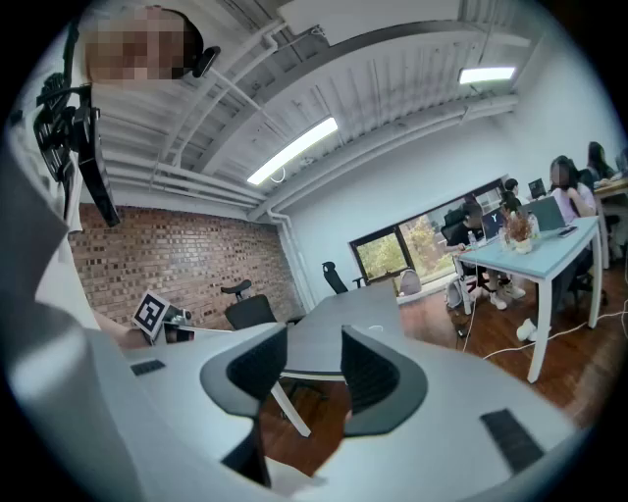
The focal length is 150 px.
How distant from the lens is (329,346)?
2.136 feet

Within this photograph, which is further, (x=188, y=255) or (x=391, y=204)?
(x=391, y=204)

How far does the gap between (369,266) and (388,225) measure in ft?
2.675

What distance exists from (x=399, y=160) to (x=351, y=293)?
8.093 feet

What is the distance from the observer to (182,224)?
1461 millimetres

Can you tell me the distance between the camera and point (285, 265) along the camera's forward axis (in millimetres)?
3059

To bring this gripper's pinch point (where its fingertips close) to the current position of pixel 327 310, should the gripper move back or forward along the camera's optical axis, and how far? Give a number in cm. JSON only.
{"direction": "forward", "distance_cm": 111.9}

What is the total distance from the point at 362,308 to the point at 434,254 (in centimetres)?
213.9

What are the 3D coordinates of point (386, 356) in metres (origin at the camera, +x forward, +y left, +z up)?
(0.063, -0.037, -0.056)

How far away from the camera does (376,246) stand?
8.446 feet

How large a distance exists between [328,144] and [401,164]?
1342 millimetres

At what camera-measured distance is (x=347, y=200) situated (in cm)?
260.3

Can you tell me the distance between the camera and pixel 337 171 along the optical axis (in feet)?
6.937

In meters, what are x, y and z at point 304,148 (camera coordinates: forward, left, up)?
(1.381, 0.106, 1.066)

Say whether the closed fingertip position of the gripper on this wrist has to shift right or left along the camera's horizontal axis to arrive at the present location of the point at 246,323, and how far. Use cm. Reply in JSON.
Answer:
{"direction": "left", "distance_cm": 61.6}

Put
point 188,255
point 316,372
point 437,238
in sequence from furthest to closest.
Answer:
point 437,238, point 188,255, point 316,372

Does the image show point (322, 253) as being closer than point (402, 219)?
No

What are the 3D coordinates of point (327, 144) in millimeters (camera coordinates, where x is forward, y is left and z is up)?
(2153, -207, 1745)

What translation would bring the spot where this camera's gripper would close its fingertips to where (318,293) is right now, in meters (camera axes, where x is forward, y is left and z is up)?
(2.797, -0.081, -0.836)

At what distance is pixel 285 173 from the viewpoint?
2516mm

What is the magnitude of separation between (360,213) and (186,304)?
2.820 metres

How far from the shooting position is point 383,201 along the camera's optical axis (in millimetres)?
2373

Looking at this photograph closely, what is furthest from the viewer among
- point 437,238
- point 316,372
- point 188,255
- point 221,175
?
point 437,238

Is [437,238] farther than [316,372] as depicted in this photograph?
Yes

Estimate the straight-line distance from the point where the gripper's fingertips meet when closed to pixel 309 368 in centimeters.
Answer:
60.9

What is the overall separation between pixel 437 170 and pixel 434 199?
55.8 centimetres

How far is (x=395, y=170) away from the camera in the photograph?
2243 mm
